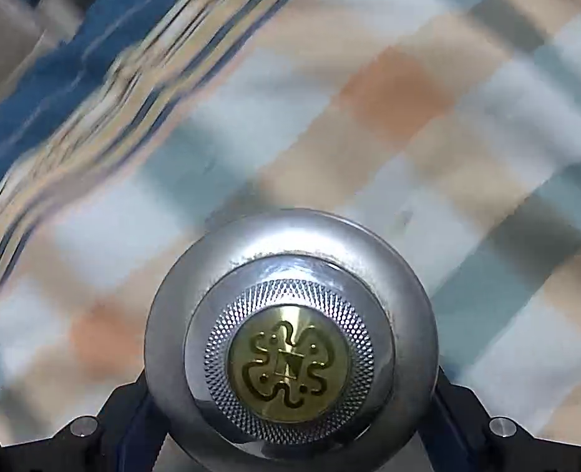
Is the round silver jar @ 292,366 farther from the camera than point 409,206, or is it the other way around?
Point 409,206.
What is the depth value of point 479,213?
Approx. 12.4 cm.
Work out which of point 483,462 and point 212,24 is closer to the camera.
Point 483,462.
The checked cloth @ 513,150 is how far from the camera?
Approx. 12.0 cm.
